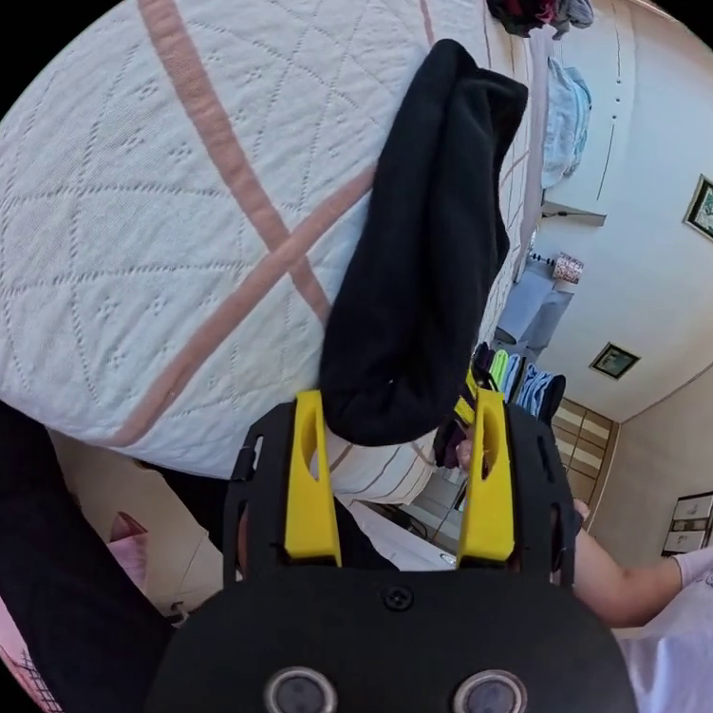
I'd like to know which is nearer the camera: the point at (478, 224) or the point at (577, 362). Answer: point at (478, 224)
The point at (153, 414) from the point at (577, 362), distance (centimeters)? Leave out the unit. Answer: 352.1
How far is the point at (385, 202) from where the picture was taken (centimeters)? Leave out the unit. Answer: 12.0
